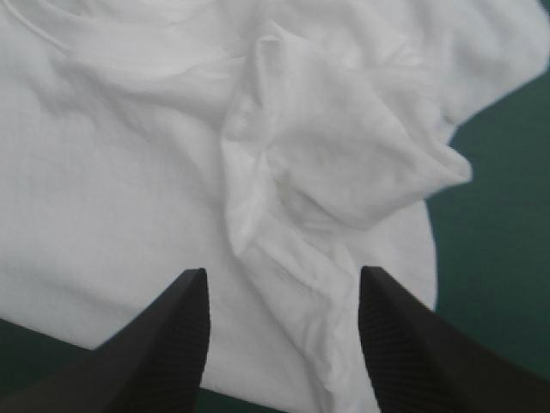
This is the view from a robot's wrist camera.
Input: What depth would a depth sensor at the camera report for the spot at column 289, row 306 in inches? A rough figure will do. Write numbers in words.
Output: nine inches
Input: Give me the direct distance from the spot at column 406, row 115 to the spot at column 45, row 126. Answer in inches. A rough figure will do. Write numbers in words.
Output: eight inches
Input: Depth-wise, the spot at column 406, row 115 or the spot at column 45, row 126: which comes first?
Output: the spot at column 406, row 115
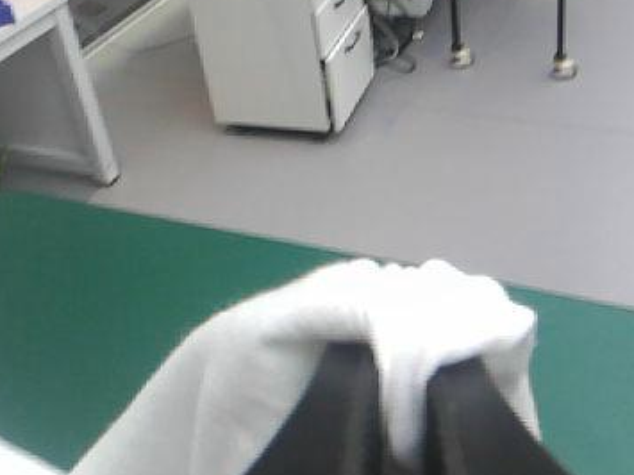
Input: What depth would a depth sensor at the camera report for the white drawer cabinet at column 288, row 31 in inches? A rough figure will do. Write numbers in words.
Output: ninety-five inches
Input: Give me the direct distance from the spot at column 95, row 229 to the spot at column 234, row 177. Answer in inches. A rough figure will do. Write numbers in words.
Output: fifty-nine inches
Input: Depth-wise, the spot at column 234, row 177 or the spot at column 102, row 409: which comes first?
Output: the spot at column 102, row 409
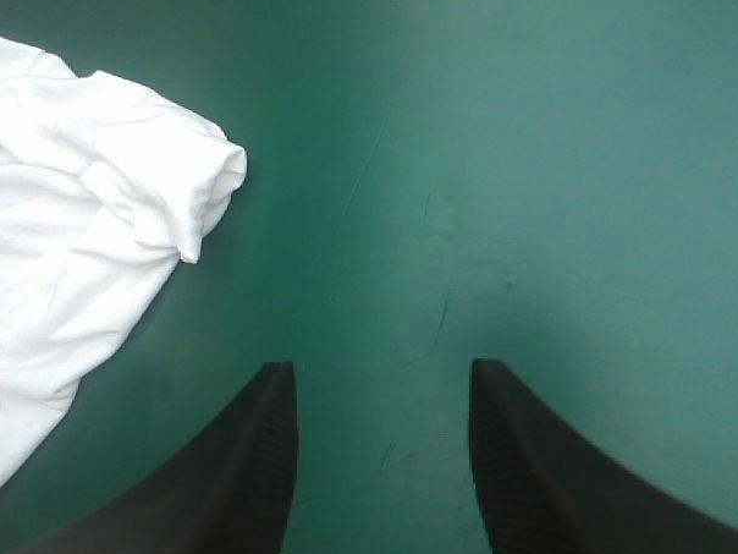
Input: What depth would a depth sensor at the camera report for the spot at column 609, row 96 in inches? A rough figure will do. Write numbers in words.
Output: thirteen inches
Input: Give me the direct distance from the T-shirt at column 66, row 212 to the spot at column 161, row 166. Answer in inches. A rough figure will do. Write numbers in words.
Output: four inches
Input: Depth-wise, the T-shirt at column 66, row 212 or the spot at column 233, row 526: which comes first?
Output: the spot at column 233, row 526
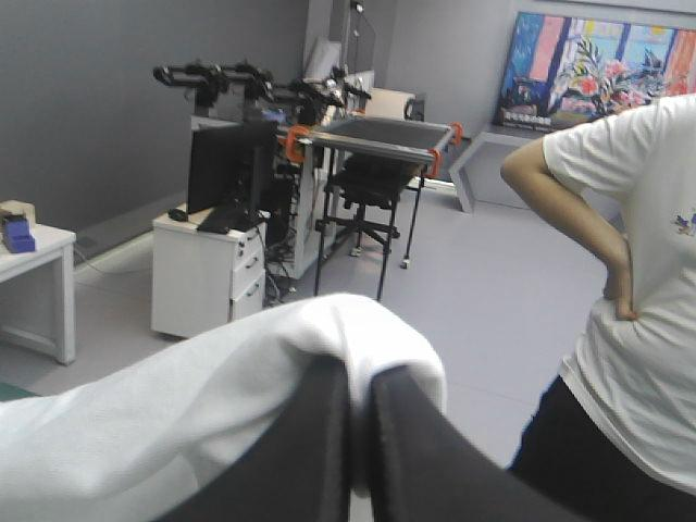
Input: What depth would a depth sensor at the camera report for the spot at column 27, row 333 in inches? A rough figure will do. Write numbers in words.
Output: ninety-one inches
Input: Give me the direct distance from the spot at column 636, row 63 to the spot at column 174, row 298. Answer in inches. A rough figure will do. Write numbers in words.
Output: one hundred forty-five inches
Input: Depth-wise, the spot at column 516, row 296 or the spot at column 572, row 486: which comes first?
Output: the spot at column 572, row 486
